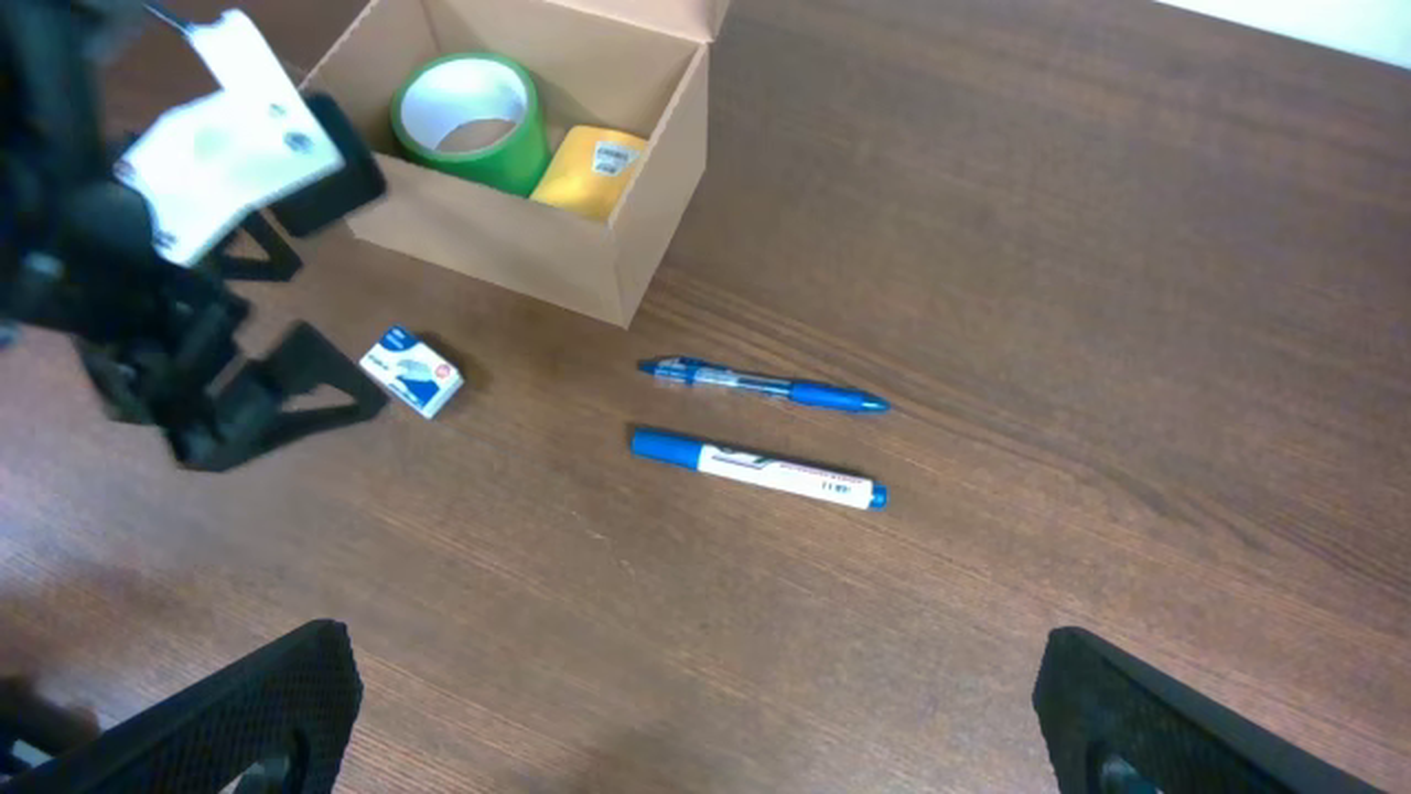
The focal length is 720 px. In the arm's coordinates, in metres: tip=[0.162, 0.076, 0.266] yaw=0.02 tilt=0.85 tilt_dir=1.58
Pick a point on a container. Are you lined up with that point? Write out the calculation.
Container: pixel (565, 232)
Spot straight below the gripper: (692, 701)
Offset right in the image ≈ -0.068 m
Offset up in the image ≈ 0.216 m
Image right, in the arm's axes = (cos(yaw), sin(yaw)) = (cos(0.02), sin(0.02)) = (1.000, 0.020)
Image up, in the arm's axes = (-sin(yaw), cos(yaw)) = (-0.020, 1.000)
Move = offset right × image right + offset up × image up = -0.068 × (1.000, 0.020) + 0.216 × (-0.020, 1.000) = (-0.072, 0.215) m
New position = tip + move = (0.162, 0.076) + (-0.072, 0.215) = (0.090, 0.291) m
Distance to move = √((-0.072)² + 0.215²) = 0.227 m
Lined up (within 0.02 m)? 0.227 ≥ 0.02, so no
